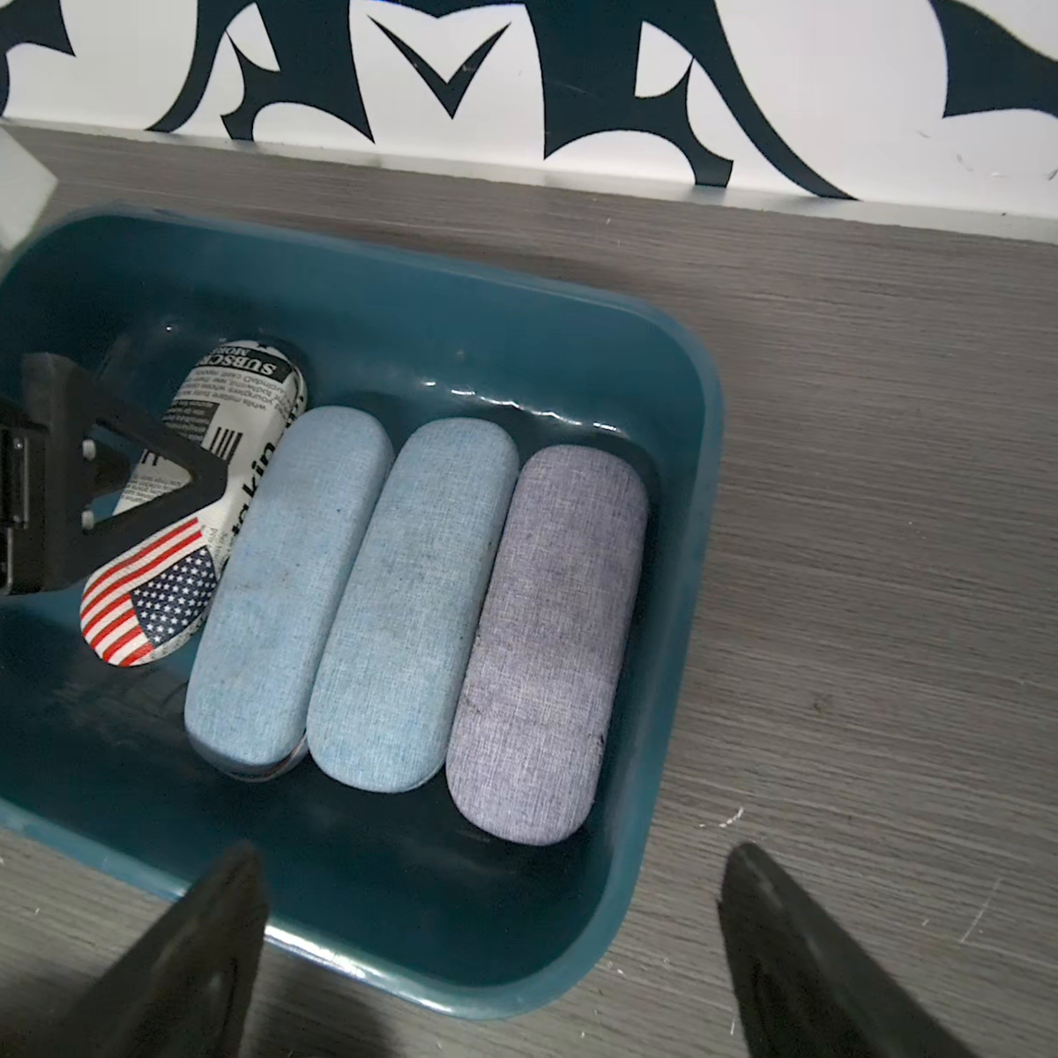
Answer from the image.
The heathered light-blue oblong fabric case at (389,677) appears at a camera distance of 231 mm.
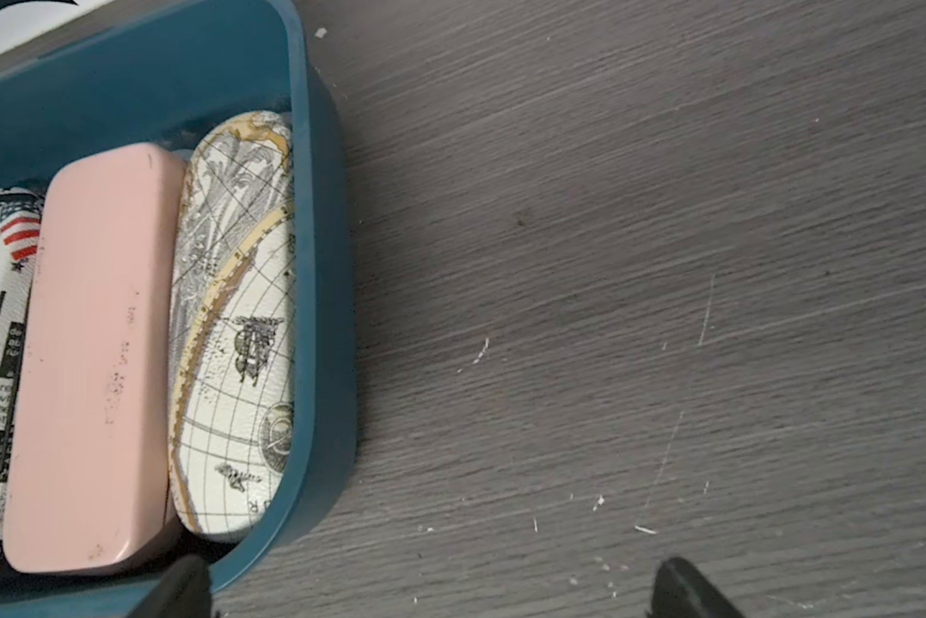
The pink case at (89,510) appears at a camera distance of 215 mm.
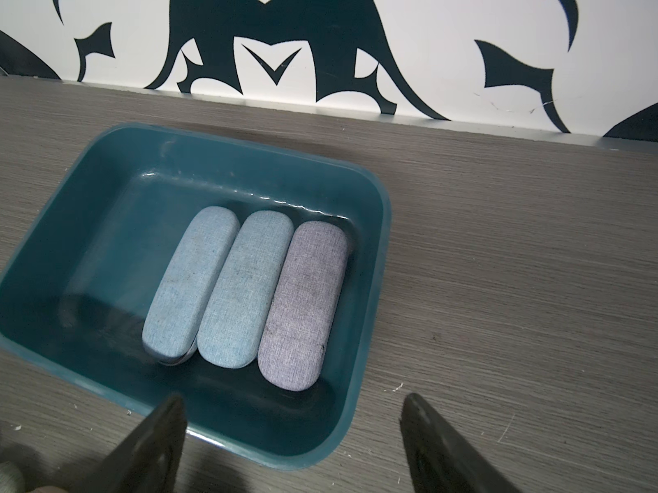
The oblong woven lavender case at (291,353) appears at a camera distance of 242 mm.
